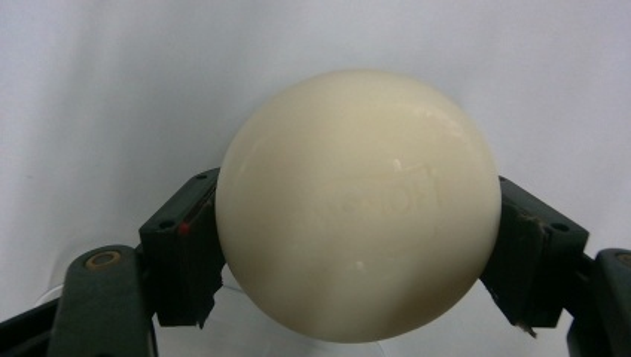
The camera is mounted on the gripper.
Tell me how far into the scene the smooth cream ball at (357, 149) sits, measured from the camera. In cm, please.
about 6.8 cm

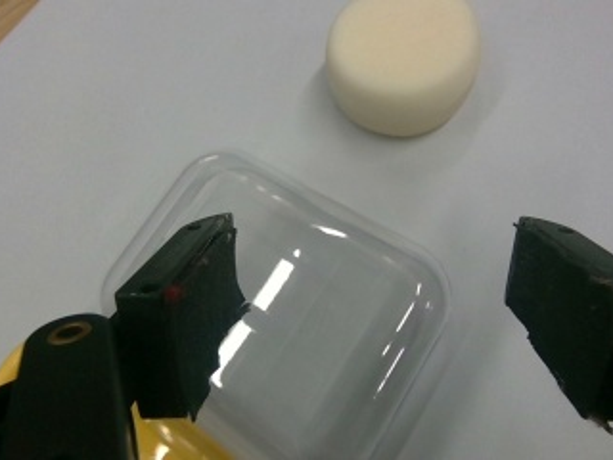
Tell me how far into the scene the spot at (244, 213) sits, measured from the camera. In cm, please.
about 20.2 cm

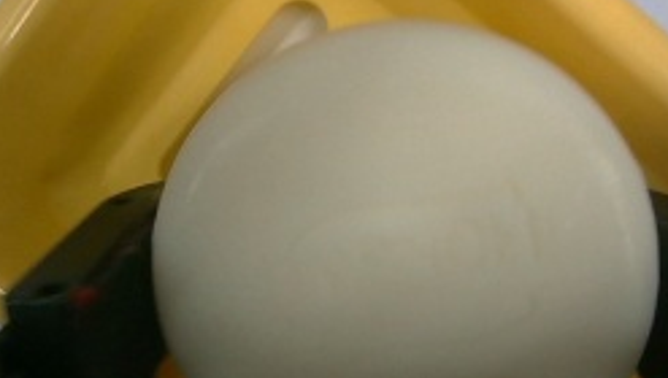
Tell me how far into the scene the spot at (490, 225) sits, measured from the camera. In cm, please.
about 6.9 cm

